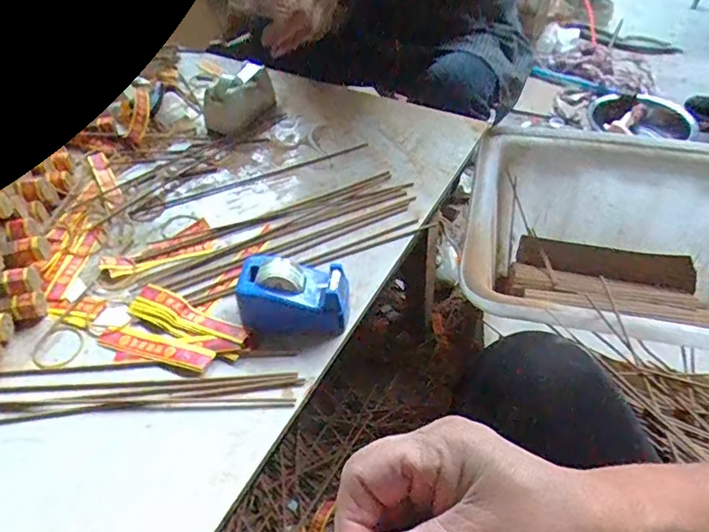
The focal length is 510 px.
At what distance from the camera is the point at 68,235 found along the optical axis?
0.58m

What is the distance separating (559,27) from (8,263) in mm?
1988

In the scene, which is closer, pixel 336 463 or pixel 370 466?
pixel 370 466

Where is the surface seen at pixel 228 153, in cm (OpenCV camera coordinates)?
(-17.0, -15.1, 69.1)

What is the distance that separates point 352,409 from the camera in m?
0.89

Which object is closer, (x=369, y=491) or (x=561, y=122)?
(x=369, y=491)

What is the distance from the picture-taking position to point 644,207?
2.996 ft

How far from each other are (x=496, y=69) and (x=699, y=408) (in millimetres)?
608

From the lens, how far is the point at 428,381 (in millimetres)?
913

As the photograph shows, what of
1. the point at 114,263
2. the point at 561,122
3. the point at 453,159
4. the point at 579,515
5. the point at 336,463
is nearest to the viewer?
the point at 579,515

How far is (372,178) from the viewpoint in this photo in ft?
2.13

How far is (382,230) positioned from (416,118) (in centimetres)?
25.9

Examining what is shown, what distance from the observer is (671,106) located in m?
1.48

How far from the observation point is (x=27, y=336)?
0.48 metres

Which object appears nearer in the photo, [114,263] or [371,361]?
[114,263]

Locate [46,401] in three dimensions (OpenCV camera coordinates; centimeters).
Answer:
(-25.9, 11.4, 43.4)

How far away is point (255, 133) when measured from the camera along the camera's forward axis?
2.370 ft

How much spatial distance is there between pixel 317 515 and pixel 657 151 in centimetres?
80.2

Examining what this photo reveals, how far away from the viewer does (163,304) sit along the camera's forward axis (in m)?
0.50

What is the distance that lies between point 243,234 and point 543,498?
45.9 cm

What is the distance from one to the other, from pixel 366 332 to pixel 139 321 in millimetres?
539

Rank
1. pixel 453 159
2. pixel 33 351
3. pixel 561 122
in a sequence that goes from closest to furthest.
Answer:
pixel 33 351, pixel 453 159, pixel 561 122

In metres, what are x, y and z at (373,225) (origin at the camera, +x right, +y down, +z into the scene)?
(0.022, -0.046, 0.584)
